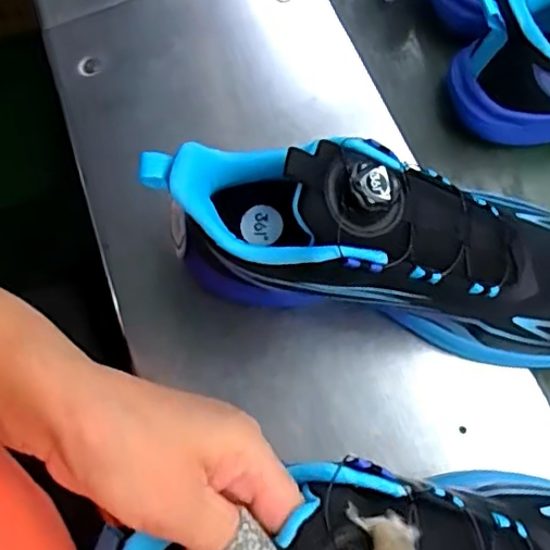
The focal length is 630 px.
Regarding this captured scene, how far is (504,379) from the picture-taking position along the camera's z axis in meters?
0.42

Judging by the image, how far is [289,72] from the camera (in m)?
0.49

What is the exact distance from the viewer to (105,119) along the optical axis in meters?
0.47

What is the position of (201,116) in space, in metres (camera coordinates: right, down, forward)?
(-0.059, -0.126, 0.472)

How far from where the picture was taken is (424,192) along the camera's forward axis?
341 millimetres

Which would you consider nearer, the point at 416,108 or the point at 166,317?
the point at 166,317

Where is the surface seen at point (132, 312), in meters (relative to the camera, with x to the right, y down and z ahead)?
(-0.104, 0.023, 0.449)

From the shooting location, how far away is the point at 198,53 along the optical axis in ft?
1.58

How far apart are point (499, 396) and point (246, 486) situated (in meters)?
0.21

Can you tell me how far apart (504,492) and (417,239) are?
5.26 inches

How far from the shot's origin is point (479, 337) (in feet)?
1.27

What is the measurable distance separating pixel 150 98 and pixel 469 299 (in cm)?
28.0

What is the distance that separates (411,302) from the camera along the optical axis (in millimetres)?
361

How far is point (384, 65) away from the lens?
499 millimetres

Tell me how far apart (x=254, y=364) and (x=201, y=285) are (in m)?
0.06

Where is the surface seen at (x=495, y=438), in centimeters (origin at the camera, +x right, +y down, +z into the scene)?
(12.9, 9.2, 41.1)

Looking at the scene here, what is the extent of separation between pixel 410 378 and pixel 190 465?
0.20m

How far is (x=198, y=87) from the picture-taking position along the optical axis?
0.47 metres

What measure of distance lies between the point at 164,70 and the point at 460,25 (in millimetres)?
233
